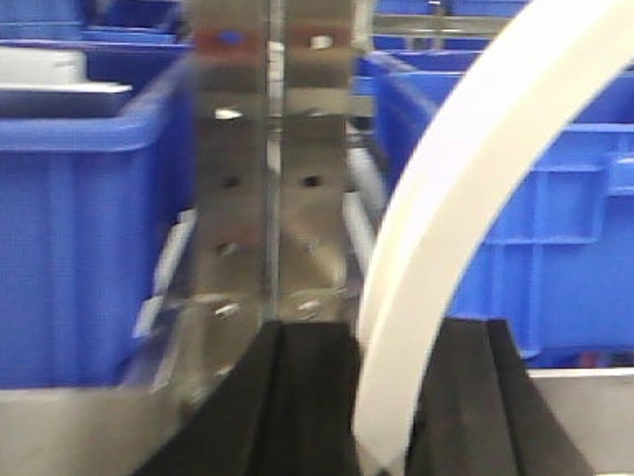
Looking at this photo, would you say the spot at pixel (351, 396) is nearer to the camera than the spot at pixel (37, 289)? yes
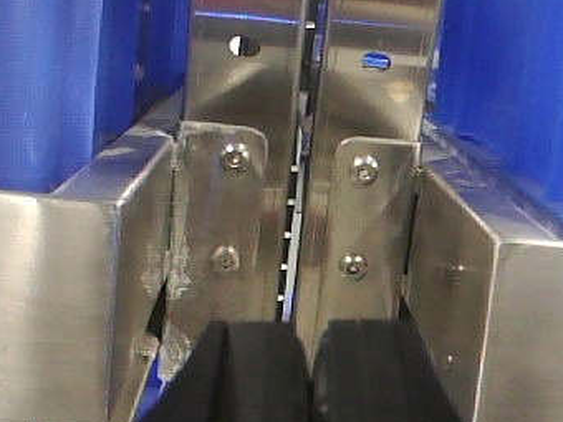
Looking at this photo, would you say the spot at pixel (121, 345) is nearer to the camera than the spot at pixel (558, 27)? yes
